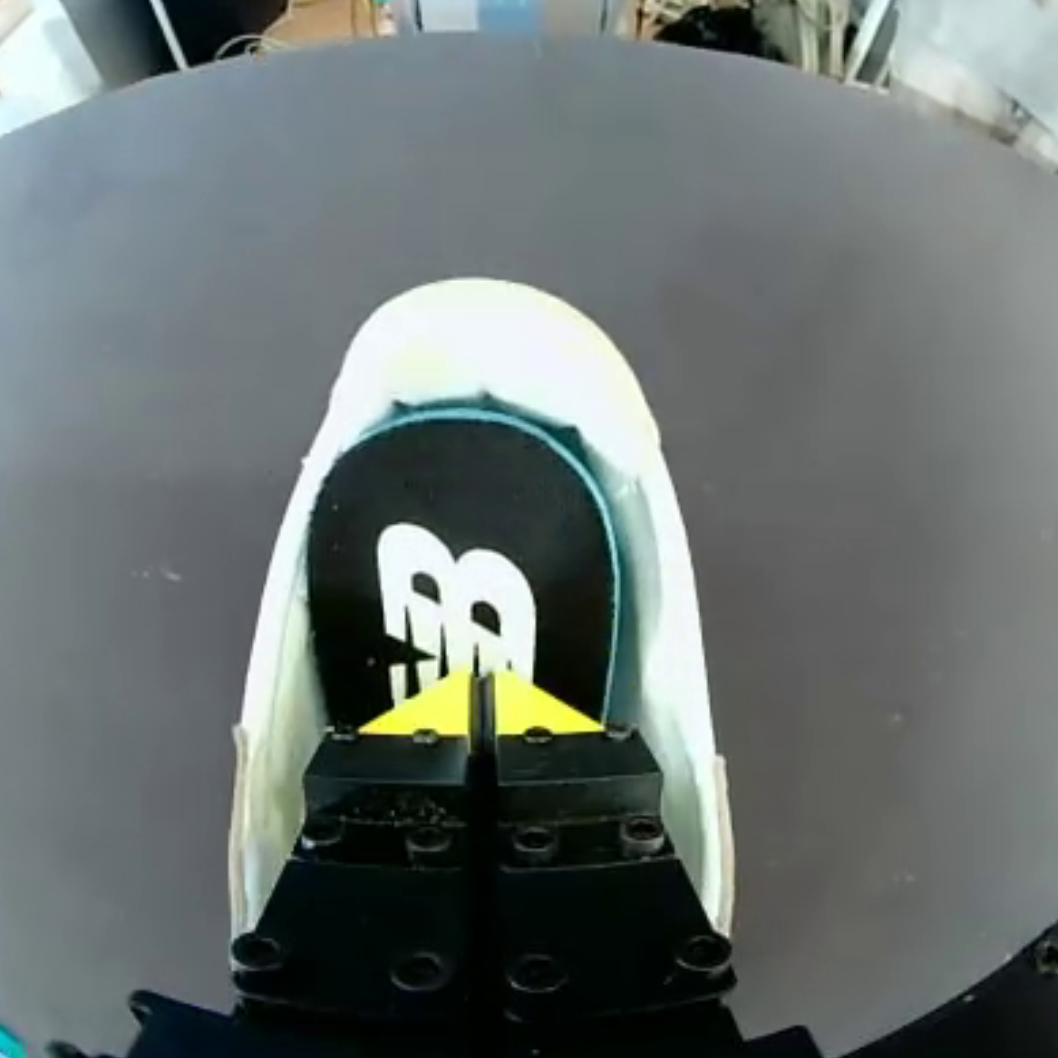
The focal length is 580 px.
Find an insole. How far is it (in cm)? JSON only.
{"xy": [463, 548], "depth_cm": 9.9}
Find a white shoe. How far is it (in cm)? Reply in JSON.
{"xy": [463, 341], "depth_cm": 8.8}
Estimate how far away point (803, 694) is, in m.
0.166
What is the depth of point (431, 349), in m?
0.089
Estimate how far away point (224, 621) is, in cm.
18.3
